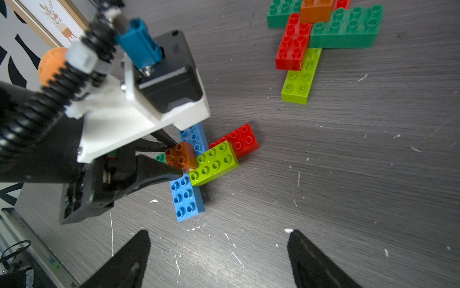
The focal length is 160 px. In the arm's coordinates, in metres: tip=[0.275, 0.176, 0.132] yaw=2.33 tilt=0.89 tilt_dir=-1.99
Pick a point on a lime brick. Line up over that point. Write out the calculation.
Lime brick: at (299, 79)
Spot straight below the gripper: (264, 220)
Offset right in the picture ≈ 0.062 m
Offset up in the picture ≈ 0.157 m
Picture right, in the arm's axes = (cos(yaw), sin(yaw)) = (cos(2.33), sin(2.33)) = (-0.688, 0.725)
Picture up, in the arm's axes = (-sin(yaw), cos(yaw)) = (-0.725, -0.688)
Move = offset right × picture right + offset up × picture up = 0.062 × (-0.688, 0.725) + 0.157 × (-0.725, -0.688) = (-0.156, -0.063) m
Goal = tip + move = (0.275, 0.176) + (-0.156, -0.063) = (0.119, 0.113) m
Distance to move = √((-0.156)² + (-0.063)²) = 0.168 m
Lined up before the move (within 0.02 m)? 0.168 ≥ 0.02, so no
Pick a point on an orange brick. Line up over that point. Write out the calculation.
Orange brick: at (181, 159)
Spot straight below the gripper: (264, 220)
Offset right in the picture ≈ -0.080 m
Offset up in the picture ≈ 0.065 m
Picture right, in the arm's axes = (cos(yaw), sin(yaw)) = (cos(2.33), sin(2.33)) = (-0.688, 0.725)
Picture up, in the arm's axes = (-sin(yaw), cos(yaw)) = (-0.725, -0.688)
Move = offset right × picture right + offset up × picture up = -0.080 × (-0.688, 0.725) + 0.065 × (-0.725, -0.688) = (0.008, -0.103) m
Goal = tip + move = (0.275, 0.176) + (0.008, -0.103) = (0.283, 0.073) m
Distance to move = √(0.008² + (-0.103)²) = 0.103 m
Lined up before the move (within 0.02 m)? 0.103 ≥ 0.02, so no
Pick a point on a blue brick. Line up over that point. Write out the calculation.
Blue brick: at (187, 200)
Spot straight below the gripper: (264, 220)
Offset right in the picture ≈ -0.083 m
Offset up in the picture ≈ 0.022 m
Picture right, in the arm's axes = (cos(yaw), sin(yaw)) = (cos(2.33), sin(2.33)) = (-0.688, 0.725)
Picture up, in the arm's axes = (-sin(yaw), cos(yaw)) = (-0.725, -0.688)
Move = offset right × picture right + offset up × picture up = -0.083 × (-0.688, 0.725) + 0.022 × (-0.725, -0.688) = (0.041, -0.075) m
Goal = tip + move = (0.275, 0.176) + (0.041, -0.075) = (0.316, 0.101) m
Distance to move = √(0.041² + (-0.075)²) = 0.085 m
Lined up before the move (within 0.02 m)? 0.085 ≥ 0.02, so no
